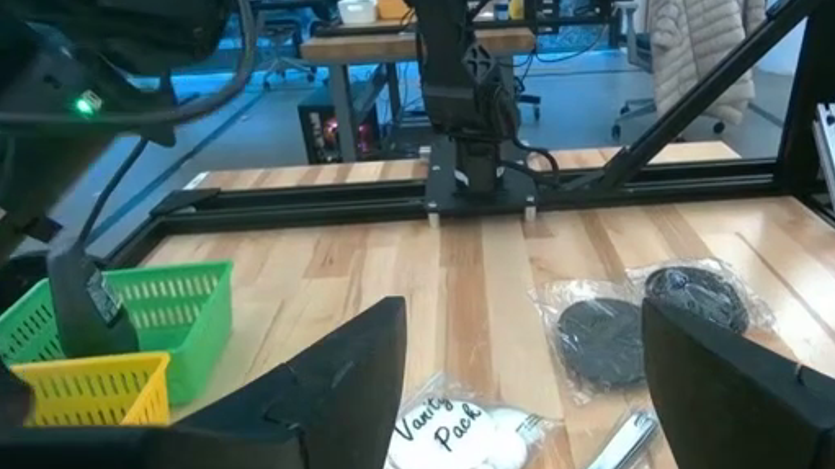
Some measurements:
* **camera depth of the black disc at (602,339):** 40.3 centimeters.
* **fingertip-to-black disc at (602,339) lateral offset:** 7.9 centimeters right.
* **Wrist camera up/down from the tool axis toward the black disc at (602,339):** Down.
